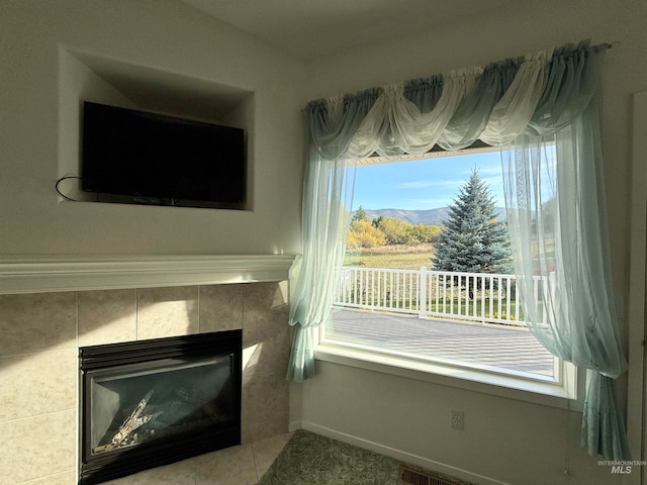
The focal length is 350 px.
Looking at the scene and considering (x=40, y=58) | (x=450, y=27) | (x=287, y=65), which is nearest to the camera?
(x=40, y=58)

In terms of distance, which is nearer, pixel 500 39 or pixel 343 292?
pixel 500 39

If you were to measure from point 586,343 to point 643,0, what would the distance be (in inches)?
65.1

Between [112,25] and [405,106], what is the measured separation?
1666 mm

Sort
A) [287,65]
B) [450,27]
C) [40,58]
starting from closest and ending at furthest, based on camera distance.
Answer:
1. [40,58]
2. [450,27]
3. [287,65]

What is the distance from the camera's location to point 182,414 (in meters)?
2.29

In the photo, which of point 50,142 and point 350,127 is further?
point 350,127

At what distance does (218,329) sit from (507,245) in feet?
6.18

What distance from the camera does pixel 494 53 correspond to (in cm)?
196

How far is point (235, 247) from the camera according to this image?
7.41ft

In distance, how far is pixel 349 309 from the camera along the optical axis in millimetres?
2541

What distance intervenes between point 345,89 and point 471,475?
8.41 ft

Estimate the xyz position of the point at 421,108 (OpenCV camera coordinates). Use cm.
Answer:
(58, -80, 206)

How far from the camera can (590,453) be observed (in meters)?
1.66

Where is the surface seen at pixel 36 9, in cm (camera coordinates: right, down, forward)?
(-137, -112, 166)

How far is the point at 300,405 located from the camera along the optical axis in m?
2.58

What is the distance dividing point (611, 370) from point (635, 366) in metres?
0.15

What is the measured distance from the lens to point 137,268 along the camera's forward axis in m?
1.82

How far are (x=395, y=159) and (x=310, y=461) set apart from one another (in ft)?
6.73

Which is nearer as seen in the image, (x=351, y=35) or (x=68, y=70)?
(x=68, y=70)

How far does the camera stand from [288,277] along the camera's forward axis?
8.00ft

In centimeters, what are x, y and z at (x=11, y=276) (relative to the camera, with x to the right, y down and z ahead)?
(-138, 15, 153)

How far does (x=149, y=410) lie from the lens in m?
2.19
